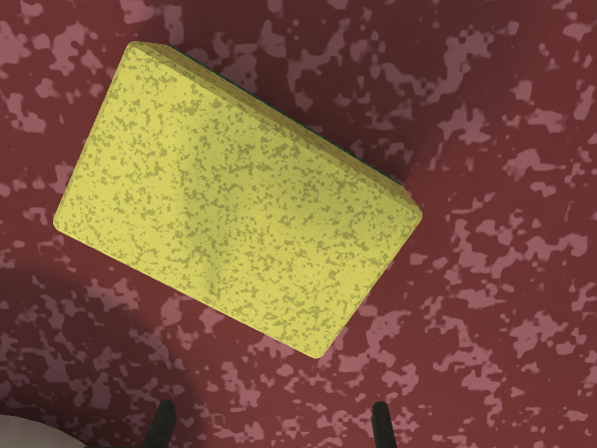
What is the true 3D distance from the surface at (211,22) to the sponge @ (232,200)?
7.0 cm

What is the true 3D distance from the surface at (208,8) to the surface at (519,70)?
12.1 cm

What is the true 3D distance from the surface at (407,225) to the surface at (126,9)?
13.0 cm

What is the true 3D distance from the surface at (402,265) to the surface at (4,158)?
17.5 cm

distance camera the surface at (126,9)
About 16.3 cm from the camera.

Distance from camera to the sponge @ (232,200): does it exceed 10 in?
No

